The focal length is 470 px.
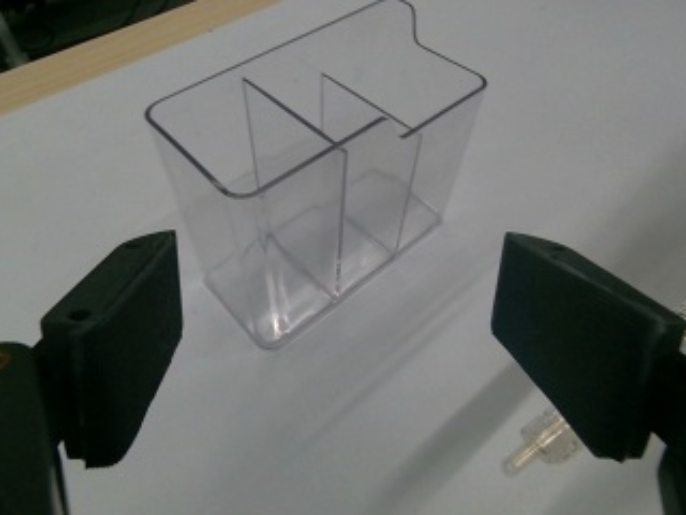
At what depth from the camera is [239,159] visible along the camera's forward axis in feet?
0.663

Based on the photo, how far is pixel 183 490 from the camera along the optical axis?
0.590ft

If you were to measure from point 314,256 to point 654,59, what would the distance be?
356 mm

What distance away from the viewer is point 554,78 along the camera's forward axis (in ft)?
1.169

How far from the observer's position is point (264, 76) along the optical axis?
18.6 centimetres

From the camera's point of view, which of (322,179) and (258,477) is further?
(258,477)

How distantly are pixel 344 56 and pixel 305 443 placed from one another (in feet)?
0.558

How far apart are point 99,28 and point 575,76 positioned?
1734 millimetres

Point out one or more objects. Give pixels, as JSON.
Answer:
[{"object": "clear divided organizer", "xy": [316, 183]}]

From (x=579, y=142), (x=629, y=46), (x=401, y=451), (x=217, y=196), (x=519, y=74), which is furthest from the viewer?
(x=629, y=46)

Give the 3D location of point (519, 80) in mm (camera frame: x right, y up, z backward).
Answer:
(130, 131, -354)

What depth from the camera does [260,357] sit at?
0.705 ft

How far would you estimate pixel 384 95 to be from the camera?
0.237 meters

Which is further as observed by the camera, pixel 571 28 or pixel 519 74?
pixel 571 28

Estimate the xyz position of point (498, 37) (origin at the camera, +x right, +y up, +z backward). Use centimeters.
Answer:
(12.6, 17.9, -38.8)

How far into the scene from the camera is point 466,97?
0.628ft

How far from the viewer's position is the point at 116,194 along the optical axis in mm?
273

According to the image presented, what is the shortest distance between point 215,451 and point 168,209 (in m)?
0.143
